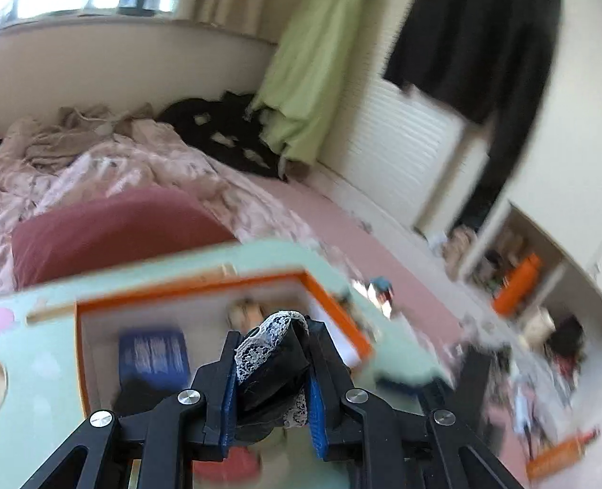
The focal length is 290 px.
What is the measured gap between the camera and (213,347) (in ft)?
0.921

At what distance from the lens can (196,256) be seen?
1.308 ft

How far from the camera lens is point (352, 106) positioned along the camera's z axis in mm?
1079

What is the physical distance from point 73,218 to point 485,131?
1.064 meters

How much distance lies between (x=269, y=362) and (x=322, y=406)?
0.022 m

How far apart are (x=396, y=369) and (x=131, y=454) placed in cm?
34.7

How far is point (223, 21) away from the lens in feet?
3.244

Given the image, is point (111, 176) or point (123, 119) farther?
point (123, 119)

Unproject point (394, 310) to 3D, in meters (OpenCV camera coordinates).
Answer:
(0.246, 0.166, 0.723)

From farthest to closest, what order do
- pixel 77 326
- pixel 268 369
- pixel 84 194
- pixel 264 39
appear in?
pixel 264 39
pixel 84 194
pixel 77 326
pixel 268 369

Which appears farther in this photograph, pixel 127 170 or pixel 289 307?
pixel 127 170

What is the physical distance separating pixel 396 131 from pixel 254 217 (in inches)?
23.85

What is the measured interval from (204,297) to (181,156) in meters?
0.708

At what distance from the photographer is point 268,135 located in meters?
1.206

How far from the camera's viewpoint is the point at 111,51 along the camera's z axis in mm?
868

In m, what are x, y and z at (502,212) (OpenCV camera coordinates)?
(0.608, -0.106, 0.725)

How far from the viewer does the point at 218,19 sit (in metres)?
0.970

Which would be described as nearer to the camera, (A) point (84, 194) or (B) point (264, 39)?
(A) point (84, 194)

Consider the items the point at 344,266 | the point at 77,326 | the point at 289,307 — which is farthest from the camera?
the point at 344,266

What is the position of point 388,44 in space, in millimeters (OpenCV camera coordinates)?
(351, -757, 881)

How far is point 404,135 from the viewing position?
94.6 centimetres

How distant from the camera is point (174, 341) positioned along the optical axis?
0.827ft

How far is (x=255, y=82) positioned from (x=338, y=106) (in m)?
0.572
